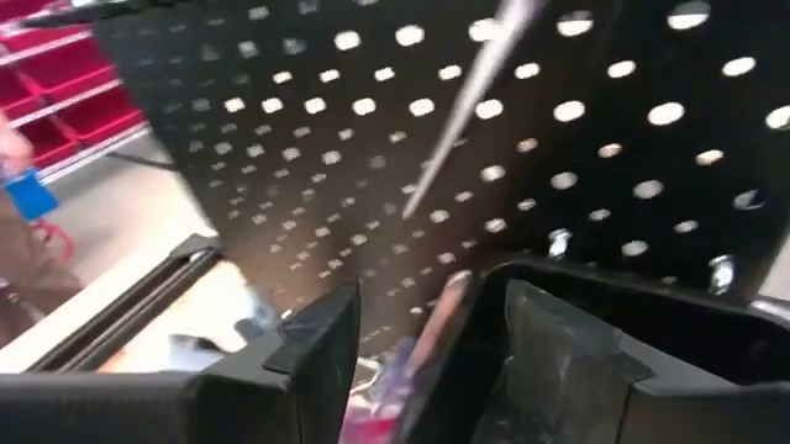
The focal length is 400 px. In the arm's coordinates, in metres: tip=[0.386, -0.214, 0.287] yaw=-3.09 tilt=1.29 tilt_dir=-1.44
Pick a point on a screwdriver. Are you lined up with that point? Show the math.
Screwdriver: pixel (463, 105)
Spot straight below the gripper: (454, 349)
Offset right in the image ≈ 0.021 m
Offset up in the image ≈ 0.050 m
Image right, in the arm's axes = (cos(yaw), sin(yaw)) = (cos(-3.09), sin(-3.09)) = (-0.999, -0.052)
Image up, in the arm's axes = (-sin(yaw), cos(yaw)) = (0.052, -0.999)
Move = offset right * image right + offset up * image up = 0.021 * (-0.999, -0.052) + 0.050 * (0.052, -0.999) = (-0.018, -0.051) m
Goal = tip + move = (0.386, -0.214) + (-0.018, -0.051) = (0.368, -0.265) m
Length of the move = sqrt((-0.018)^2 + (-0.051)^2) = 0.054 m
Lined up (within 0.02 m)? 0.054 >= 0.02, so no
